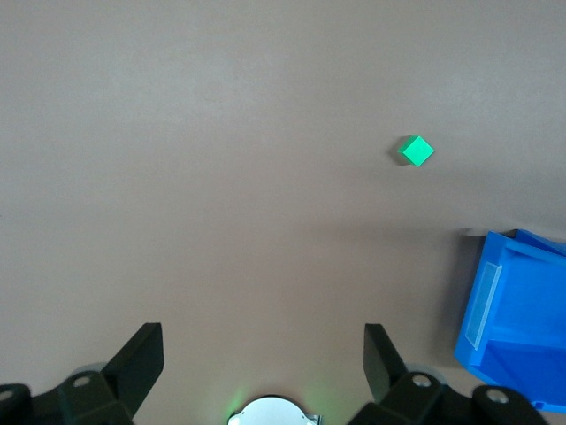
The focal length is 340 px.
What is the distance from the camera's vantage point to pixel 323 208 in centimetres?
58.6

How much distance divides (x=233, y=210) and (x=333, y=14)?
1.125 feet

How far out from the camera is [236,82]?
21.20 inches

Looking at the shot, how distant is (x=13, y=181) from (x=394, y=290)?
2.310 ft

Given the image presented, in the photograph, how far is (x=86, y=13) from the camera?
1.711 ft

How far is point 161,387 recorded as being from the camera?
69.8cm

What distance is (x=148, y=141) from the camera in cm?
56.8

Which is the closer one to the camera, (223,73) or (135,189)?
(223,73)

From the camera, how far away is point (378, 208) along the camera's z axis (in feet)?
1.909

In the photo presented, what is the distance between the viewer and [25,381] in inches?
27.95

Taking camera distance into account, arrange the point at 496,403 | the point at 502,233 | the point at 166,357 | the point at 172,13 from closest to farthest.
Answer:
the point at 496,403 < the point at 172,13 < the point at 502,233 < the point at 166,357

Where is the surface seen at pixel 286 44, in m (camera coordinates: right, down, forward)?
(0.002, -0.262, 0.521)

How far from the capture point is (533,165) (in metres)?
0.551

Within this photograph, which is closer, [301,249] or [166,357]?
[301,249]

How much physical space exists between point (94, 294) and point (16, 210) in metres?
0.203

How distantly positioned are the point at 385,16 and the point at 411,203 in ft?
0.956

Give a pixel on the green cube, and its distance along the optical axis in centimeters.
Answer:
[416, 151], 52.8 centimeters

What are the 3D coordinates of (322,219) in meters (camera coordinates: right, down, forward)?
(0.063, 0.005, 0.591)
